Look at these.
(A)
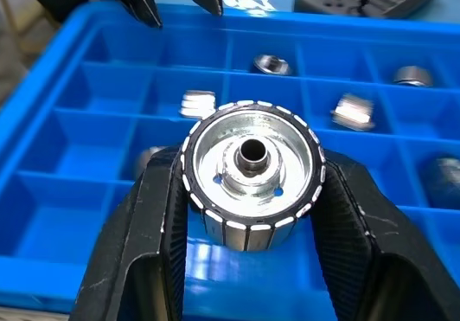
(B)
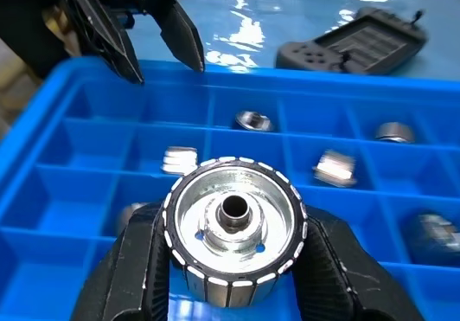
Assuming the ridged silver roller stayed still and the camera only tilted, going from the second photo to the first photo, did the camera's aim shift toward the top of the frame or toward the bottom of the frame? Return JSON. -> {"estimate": "toward the bottom of the frame"}
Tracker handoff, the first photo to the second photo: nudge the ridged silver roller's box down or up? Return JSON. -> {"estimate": "down"}
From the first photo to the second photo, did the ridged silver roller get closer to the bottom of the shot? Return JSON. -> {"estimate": "yes"}
